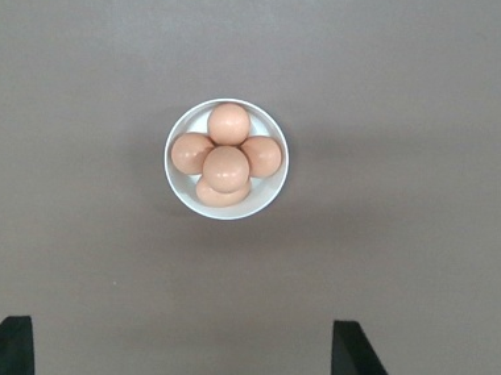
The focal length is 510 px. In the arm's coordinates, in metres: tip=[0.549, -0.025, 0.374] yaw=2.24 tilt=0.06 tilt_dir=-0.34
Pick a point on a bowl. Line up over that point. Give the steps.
Bowl: pixel (178, 190)
Where the gripper would land: (223, 159)
Error right in the image: about -0.045 m
Error up in the image: about -0.034 m
Image right, in the arm's axes = (cos(yaw), sin(yaw)) = (cos(2.24), sin(2.24)) = (-0.620, 0.784)
Image up, in the arm's axes = (-sin(yaw), cos(yaw)) = (-0.784, -0.620)
Move = error right * image right + error up * image up = -0.045 * (-0.620, 0.784) + (-0.034) * (-0.784, -0.620) = (0.055, -0.014) m
Target = tip + move = (0.549, -0.025) + (0.055, -0.014) = (0.604, -0.039) m
Length of the move = sqrt(0.055^2 + (-0.014)^2) = 0.057 m
Lined up already (within 0.02 m)? 0.057 >= 0.02, so no
